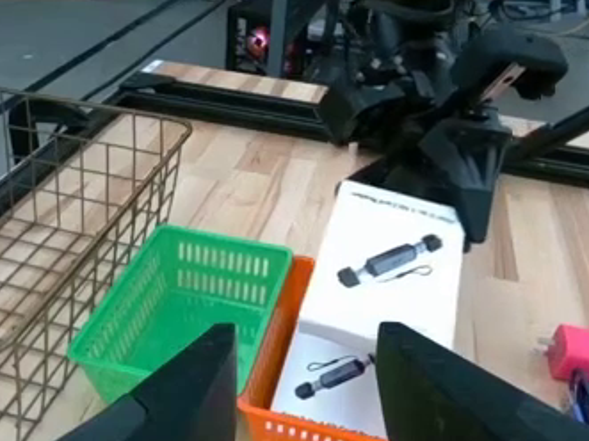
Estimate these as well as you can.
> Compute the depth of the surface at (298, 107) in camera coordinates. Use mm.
Close to 818 mm.
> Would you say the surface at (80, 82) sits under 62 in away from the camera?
No.
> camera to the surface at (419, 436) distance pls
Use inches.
About 3.4 in from the camera.
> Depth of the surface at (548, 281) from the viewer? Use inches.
Somewhere near 22.2 in.
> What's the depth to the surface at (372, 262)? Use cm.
The depth is 34.1 cm.
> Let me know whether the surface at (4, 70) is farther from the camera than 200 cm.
Yes.
